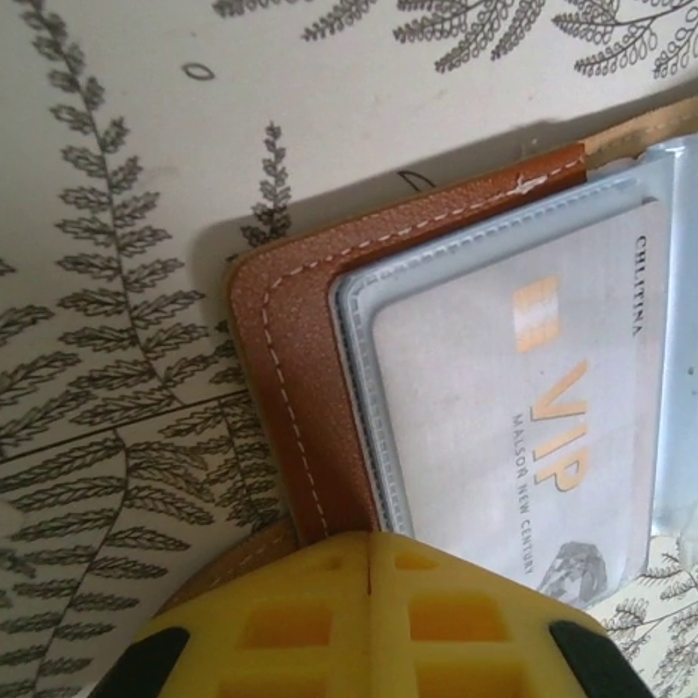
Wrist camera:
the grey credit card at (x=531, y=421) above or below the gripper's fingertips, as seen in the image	above
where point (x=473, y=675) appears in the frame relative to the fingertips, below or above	below
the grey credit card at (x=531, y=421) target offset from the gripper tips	right: 2.8 cm; up: 1.7 cm; forward: 1.4 cm
